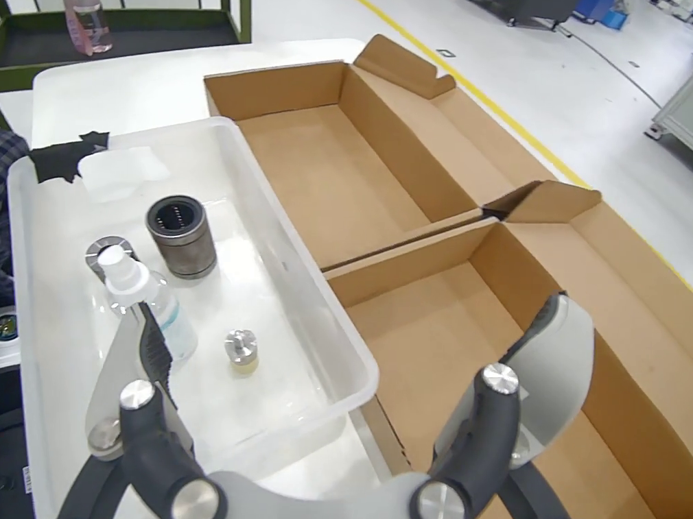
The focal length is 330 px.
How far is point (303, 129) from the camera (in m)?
0.480
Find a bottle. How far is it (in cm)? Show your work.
Location: (84, 11)
Endpoints: (64, 10), (100, 2)
Span in pixels = sqrt((100 - 64)^2 + (10 - 2)^2) = 37 px
Actual span: about 9.0 cm
Depth = focal length * actual span / span in pixels = 330 * 9.0 / 37 = 80.3 cm
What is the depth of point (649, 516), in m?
0.264
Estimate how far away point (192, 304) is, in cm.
32.3
